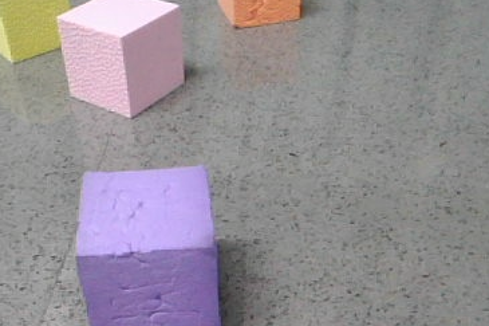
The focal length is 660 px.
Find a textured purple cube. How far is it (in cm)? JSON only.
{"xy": [145, 248], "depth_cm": 26.9}
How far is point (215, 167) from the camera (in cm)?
41.3
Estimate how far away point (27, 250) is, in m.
0.363
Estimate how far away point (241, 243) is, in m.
0.356
